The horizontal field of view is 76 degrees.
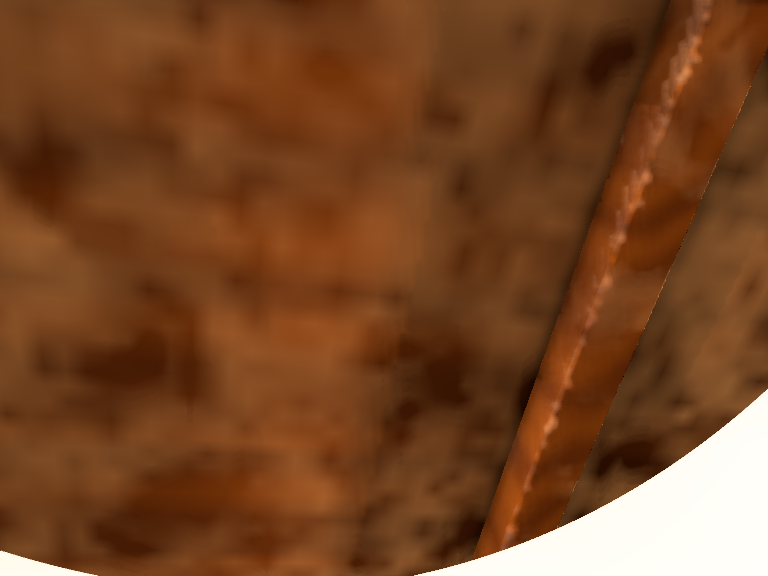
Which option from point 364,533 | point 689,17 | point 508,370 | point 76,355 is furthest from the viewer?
point 364,533

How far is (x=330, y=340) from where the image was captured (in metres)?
0.196

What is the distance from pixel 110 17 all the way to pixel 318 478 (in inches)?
7.58

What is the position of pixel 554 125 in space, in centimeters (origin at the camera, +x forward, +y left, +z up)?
(17.2, -6.0, 5.7)

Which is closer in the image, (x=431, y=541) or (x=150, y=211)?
(x=150, y=211)

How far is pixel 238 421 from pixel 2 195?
0.384ft

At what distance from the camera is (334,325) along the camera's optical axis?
19.4cm

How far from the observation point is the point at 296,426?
212 millimetres

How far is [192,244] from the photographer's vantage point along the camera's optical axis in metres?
0.174

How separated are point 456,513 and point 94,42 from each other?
24.5 centimetres

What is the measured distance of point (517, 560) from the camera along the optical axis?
1.8cm

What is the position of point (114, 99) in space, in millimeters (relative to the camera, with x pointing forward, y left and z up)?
(152, 84, 58)

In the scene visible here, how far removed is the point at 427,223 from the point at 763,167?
13.2 centimetres

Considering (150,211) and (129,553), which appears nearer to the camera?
(150,211)

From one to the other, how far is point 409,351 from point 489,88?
10.4cm

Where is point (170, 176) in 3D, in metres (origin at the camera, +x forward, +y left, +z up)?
(0.163, 0.071, 0.037)

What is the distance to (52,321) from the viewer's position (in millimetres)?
179

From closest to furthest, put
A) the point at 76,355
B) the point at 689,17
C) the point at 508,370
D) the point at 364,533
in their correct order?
the point at 689,17, the point at 76,355, the point at 508,370, the point at 364,533

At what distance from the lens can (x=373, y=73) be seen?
0.158 meters

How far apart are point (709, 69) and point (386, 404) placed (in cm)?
16.6

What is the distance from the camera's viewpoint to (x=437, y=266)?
0.189 metres

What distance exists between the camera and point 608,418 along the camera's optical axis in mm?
232

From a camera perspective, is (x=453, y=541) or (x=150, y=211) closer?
(x=150, y=211)
